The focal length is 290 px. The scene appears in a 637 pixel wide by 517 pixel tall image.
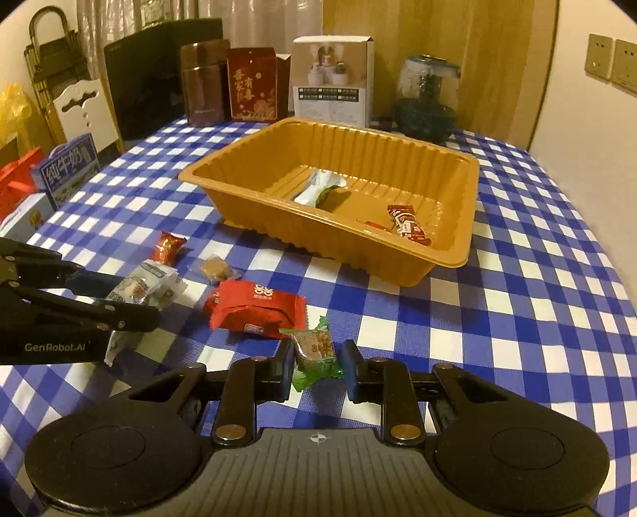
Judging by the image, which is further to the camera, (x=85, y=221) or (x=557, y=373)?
(x=85, y=221)

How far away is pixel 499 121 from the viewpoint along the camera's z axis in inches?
20.43

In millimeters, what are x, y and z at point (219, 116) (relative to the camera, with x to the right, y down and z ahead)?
(-210, -340, 548)

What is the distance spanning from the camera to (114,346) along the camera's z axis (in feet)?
0.525

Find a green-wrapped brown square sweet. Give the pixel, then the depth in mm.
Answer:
(315, 350), 140 mm

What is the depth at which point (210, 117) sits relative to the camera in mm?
538

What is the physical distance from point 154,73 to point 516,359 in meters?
1.034

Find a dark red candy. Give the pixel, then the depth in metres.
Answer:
(408, 225), 0.287 metres

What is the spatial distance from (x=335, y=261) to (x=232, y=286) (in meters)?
0.098

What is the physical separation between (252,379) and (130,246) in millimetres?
288

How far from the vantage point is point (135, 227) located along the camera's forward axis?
310 mm

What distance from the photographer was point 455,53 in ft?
1.443

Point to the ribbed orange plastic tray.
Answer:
[255, 191]

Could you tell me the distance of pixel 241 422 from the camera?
0.198ft

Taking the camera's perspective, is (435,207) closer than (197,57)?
Yes

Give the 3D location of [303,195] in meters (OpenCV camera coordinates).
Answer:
(-0.015, -0.084, 0.306)

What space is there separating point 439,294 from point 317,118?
41.0cm

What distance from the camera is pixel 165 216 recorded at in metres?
0.325

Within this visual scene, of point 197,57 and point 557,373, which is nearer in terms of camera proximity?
point 557,373

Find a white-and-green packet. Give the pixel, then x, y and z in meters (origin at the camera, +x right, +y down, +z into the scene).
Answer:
[315, 191], at (-0.003, -0.089, 0.308)

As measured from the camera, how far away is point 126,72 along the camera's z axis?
0.630m
